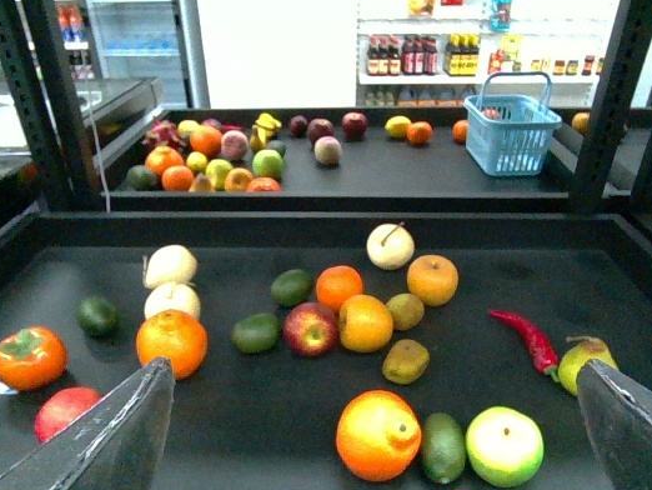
**Question:** Determine the additional camera distance of point 296,121 over point 217,345. Answer in inches. A rough figure will do. Format: JSON
**Answer:** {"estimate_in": 36}

**Question:** Determine the additional camera distance of point 277,170 over point 254,403. Answer in inches. A rough figure will do. Format: JSON
**Answer:** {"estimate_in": 27}

**Question:** Determine the additional camera distance of point 201,178 over point 25,363. Answer in inches. A rough figure will do. Format: JSON
**Answer:** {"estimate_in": 22}

**Question:** Is point 573,199 less than 63 inches away from where the picture was taken? Format: JSON
**Answer:** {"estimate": true}

**Question:** Quick check: how far is point 573,199 from point 254,403? Answer in inches. A rough figure will do. Format: JSON
**Answer:** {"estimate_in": 31}

**Question:** Work out how far point 201,178 is from point 296,121. Answer in inches. A rough figure will do. Format: JSON
**Answer:** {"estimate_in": 23}

